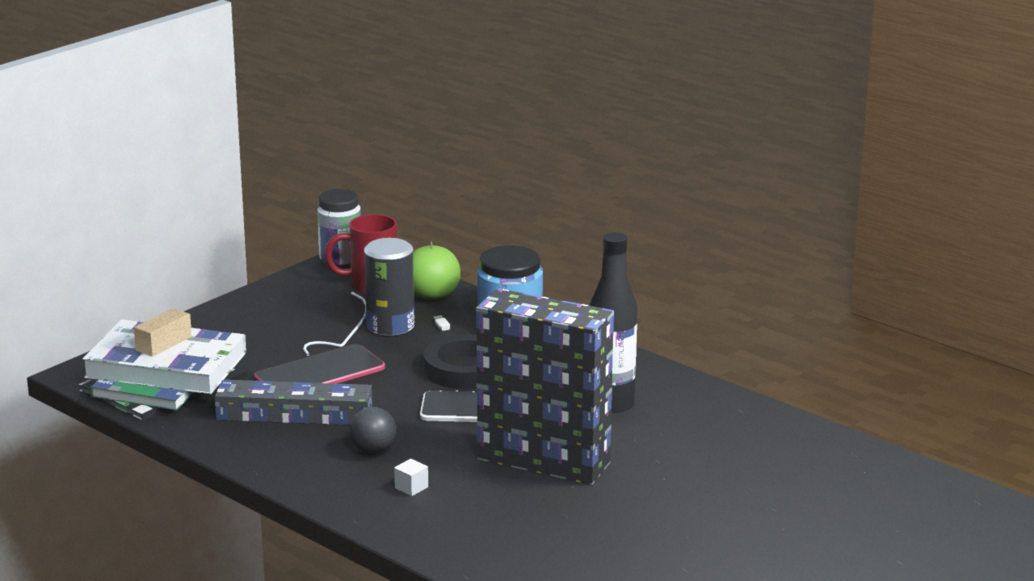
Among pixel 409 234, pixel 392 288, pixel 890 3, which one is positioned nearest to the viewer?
pixel 392 288

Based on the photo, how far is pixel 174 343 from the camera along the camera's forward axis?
2.702m

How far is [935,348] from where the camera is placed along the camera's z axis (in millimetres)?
4457

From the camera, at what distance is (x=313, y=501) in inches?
96.53

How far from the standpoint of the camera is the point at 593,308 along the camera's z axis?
2450 mm

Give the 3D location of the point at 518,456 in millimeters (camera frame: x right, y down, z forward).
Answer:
(1, 200, 2514)

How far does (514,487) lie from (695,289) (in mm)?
2290

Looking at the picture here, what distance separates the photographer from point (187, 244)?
3.254 meters

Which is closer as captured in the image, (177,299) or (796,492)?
(796,492)

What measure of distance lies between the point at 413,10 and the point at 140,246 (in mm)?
3528

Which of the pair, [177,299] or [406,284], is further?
[177,299]

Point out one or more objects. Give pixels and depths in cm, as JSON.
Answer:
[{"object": "box", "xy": [291, 402], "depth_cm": 261.2}, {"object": "USB stick", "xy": [441, 323], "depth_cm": 286.6}]

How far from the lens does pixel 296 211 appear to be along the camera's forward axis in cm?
512.7

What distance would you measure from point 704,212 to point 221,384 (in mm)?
2637

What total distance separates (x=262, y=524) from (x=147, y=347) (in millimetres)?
1185

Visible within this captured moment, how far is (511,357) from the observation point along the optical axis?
2.461 meters

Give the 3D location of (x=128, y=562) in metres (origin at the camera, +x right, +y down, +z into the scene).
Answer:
(-0.625, 0.438, 3.355)

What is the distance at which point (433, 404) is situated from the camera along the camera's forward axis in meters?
2.652
